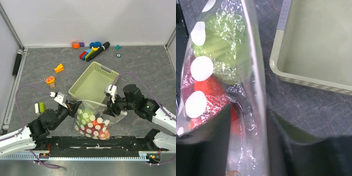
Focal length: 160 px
How distant is the spot at (222, 124) from the food at pixel (217, 55) (inches)? 3.2 in
Guess how far the food at pixel (217, 55) is from the lens. [inches] 6.0 in
Depth of the spot at (329, 31) from the viewer (inches)? 11.9 in
Give me the depth of the spot at (222, 124). [inches] 3.7 in
Which of the spot at (279, 10) and the spot at (325, 134) is at the greater distance from the camera? the spot at (279, 10)
Along the viewing direction, how far away is the spot at (296, 116) (inches)? 11.3 in
